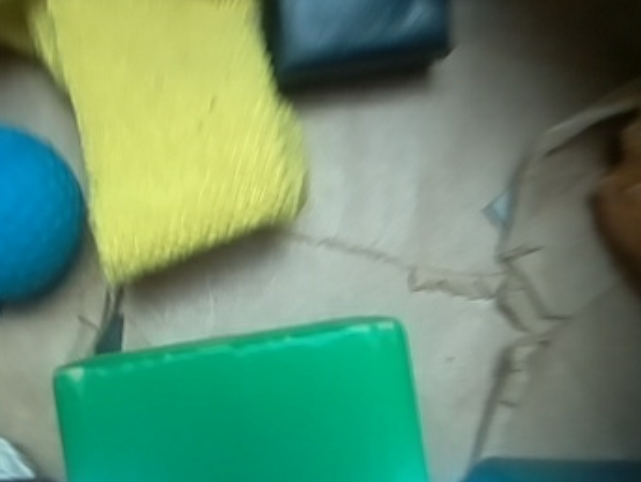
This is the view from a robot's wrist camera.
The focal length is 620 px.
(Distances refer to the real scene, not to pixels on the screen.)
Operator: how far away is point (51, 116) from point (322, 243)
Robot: 81 millimeters
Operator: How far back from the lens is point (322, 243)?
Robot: 170 millimeters
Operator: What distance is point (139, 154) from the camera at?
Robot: 131 millimeters
